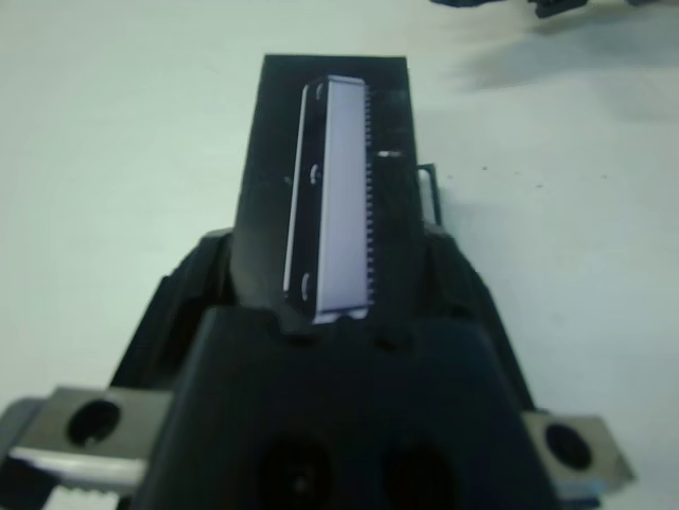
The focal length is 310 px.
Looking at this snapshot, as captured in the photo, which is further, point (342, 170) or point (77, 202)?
point (77, 202)

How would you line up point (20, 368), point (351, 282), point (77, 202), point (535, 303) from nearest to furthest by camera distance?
point (351, 282)
point (535, 303)
point (20, 368)
point (77, 202)

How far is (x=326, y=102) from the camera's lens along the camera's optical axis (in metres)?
0.108

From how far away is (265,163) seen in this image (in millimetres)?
102

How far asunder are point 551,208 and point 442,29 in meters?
0.165

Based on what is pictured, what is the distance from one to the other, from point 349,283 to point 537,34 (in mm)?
266

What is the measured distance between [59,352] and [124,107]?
204 millimetres

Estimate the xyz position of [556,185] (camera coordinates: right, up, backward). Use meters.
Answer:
(0.139, 0.042, -0.183)

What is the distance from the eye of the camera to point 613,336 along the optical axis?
15.2 cm

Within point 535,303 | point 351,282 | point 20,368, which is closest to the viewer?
point 351,282

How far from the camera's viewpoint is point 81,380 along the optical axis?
19.3 cm

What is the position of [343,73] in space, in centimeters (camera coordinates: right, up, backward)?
(0.8, 6.7, -11.4)

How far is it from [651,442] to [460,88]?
0.740 ft

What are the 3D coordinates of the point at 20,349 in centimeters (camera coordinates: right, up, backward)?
(-20.3, -6.3, -20.7)

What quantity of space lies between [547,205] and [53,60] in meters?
0.465

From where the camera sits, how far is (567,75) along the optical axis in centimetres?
20.7

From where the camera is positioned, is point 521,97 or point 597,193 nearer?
point 597,193

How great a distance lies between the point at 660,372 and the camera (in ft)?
0.469

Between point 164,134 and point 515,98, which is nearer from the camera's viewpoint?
point 515,98

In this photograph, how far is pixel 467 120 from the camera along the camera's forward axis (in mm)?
209

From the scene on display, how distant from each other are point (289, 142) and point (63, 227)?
0.229 m

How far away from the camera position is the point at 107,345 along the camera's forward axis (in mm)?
197

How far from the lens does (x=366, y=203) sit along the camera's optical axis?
9.3 cm
